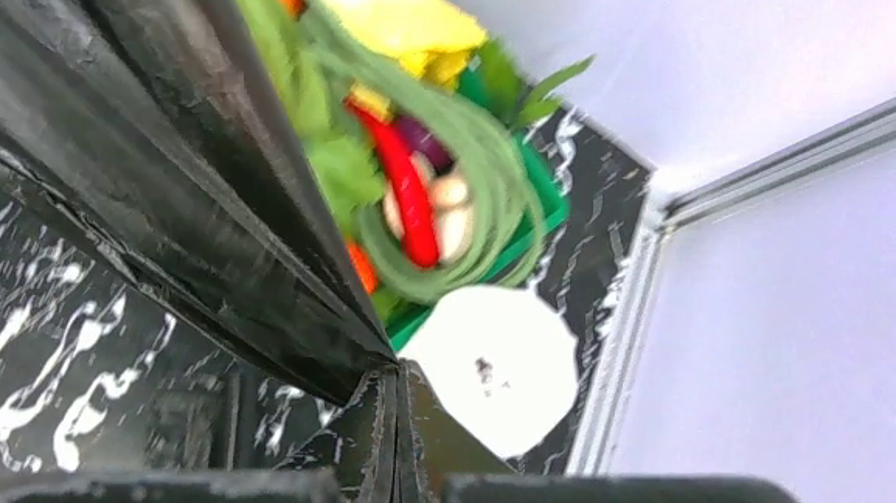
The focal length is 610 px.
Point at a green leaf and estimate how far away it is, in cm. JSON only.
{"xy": [503, 86], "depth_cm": 54.3}
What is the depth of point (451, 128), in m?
0.498
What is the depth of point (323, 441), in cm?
9.4
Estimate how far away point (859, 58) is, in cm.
50.7
